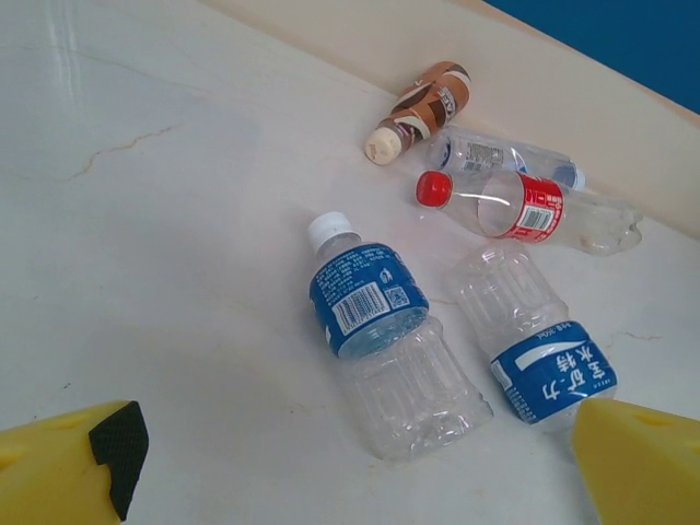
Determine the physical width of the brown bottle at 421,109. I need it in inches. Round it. 2 inches
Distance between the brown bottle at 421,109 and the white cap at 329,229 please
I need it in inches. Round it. 8 inches
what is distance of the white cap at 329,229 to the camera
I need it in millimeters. 279 millimeters
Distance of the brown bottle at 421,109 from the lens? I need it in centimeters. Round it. 42 centimeters
